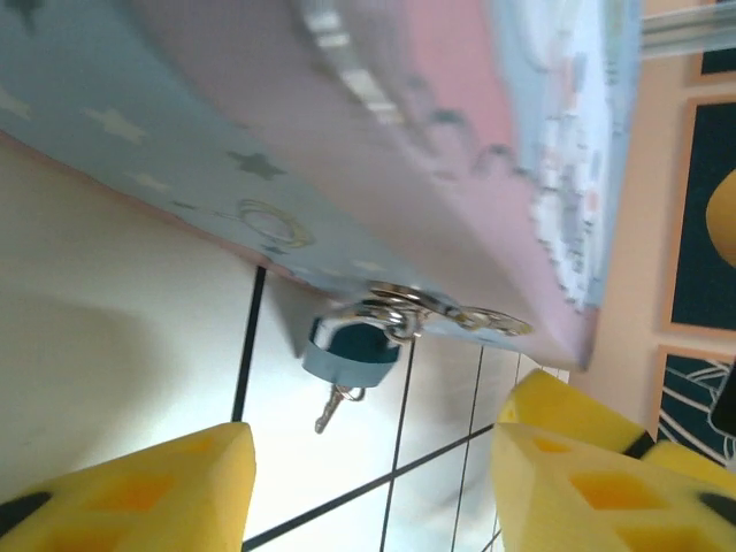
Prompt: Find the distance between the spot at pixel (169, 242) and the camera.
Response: 0.101 m

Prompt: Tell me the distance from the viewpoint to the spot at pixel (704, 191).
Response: 0.612 m

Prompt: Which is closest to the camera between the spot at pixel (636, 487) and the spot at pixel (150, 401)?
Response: the spot at pixel (636, 487)

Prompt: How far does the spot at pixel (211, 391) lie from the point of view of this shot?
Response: 0.115 m

